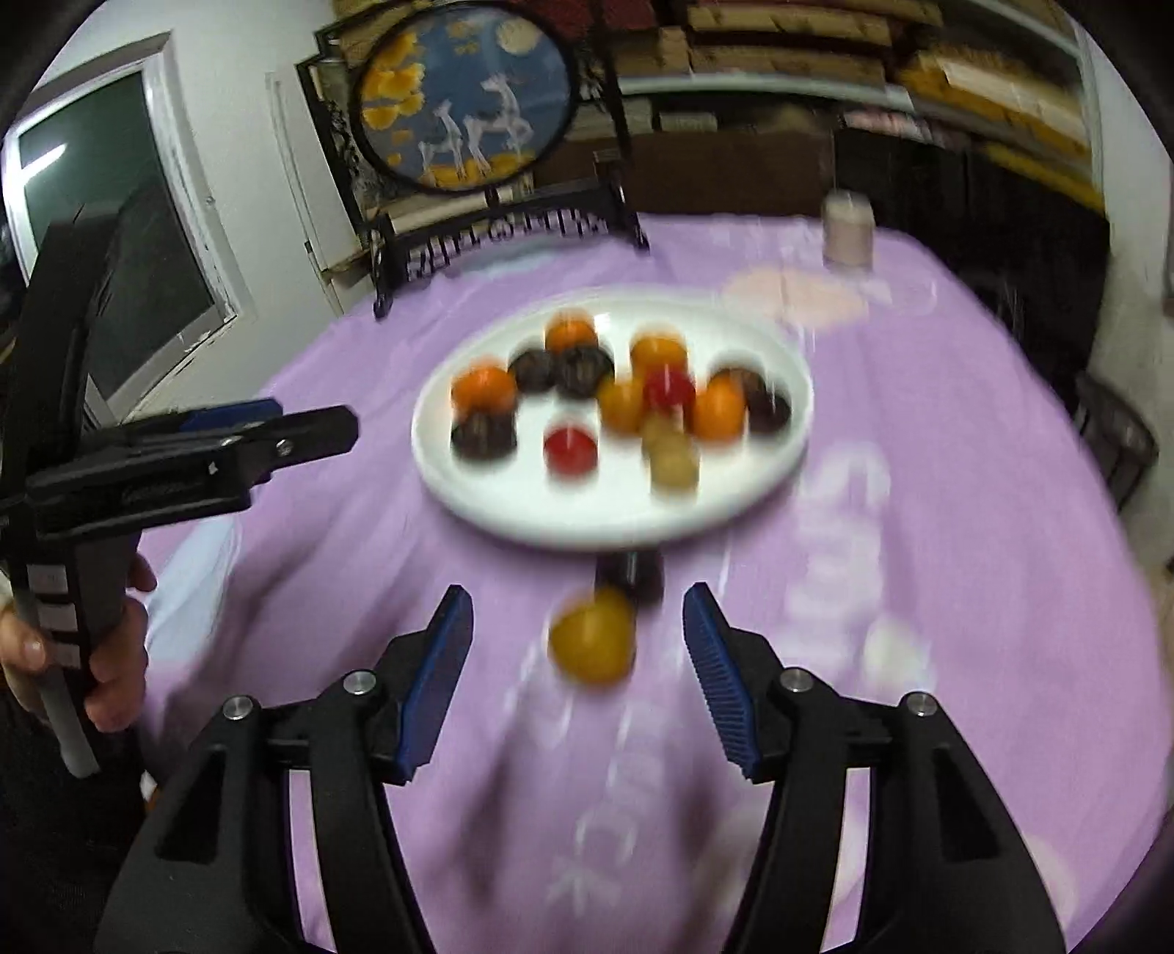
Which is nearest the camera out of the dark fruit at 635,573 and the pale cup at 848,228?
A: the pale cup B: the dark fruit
B
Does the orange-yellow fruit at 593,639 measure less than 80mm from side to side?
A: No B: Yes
B
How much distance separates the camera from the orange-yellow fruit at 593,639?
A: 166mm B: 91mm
A
